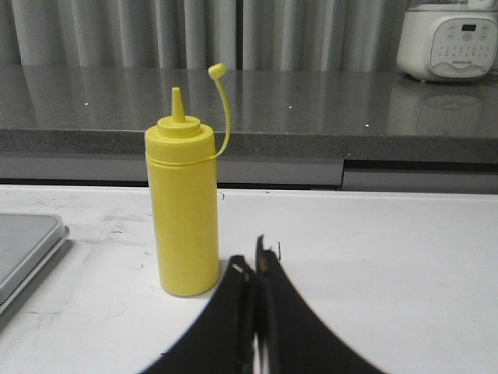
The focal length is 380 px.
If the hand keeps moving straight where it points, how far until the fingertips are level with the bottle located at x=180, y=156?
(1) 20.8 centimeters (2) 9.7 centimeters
(1)
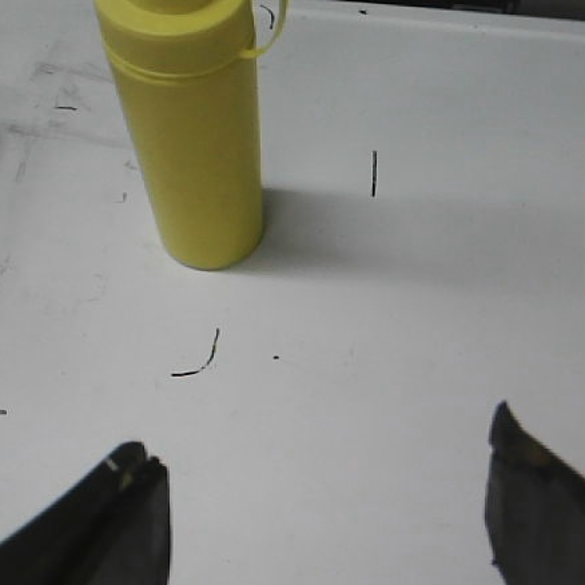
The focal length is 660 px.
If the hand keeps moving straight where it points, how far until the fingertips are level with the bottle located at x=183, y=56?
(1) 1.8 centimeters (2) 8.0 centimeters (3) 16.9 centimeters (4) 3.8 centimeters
(3)
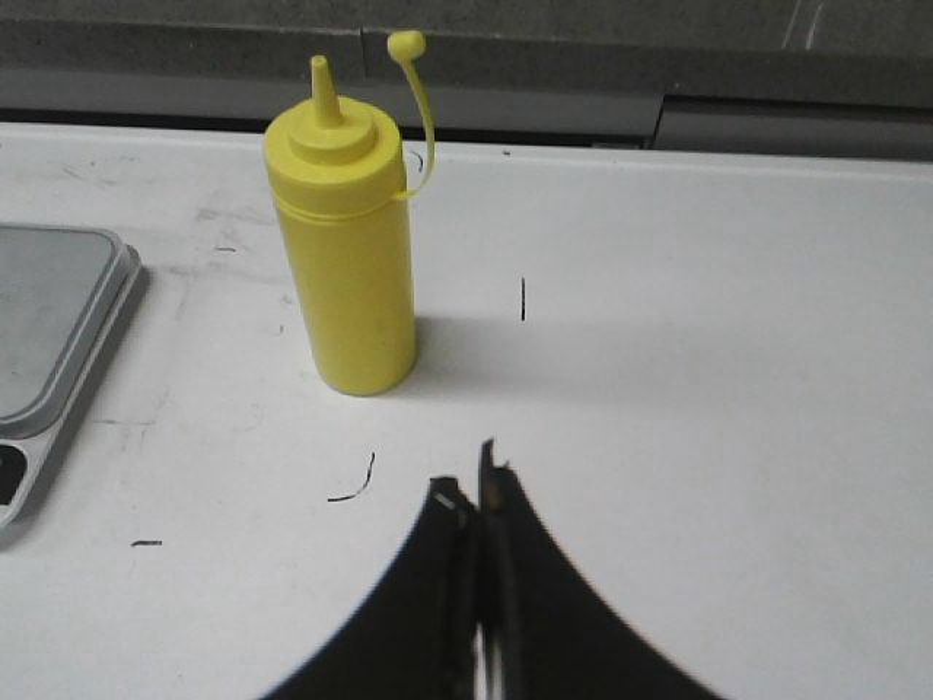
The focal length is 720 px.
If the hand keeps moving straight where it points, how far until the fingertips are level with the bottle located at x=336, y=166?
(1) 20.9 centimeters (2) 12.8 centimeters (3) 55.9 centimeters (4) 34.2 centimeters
(1)
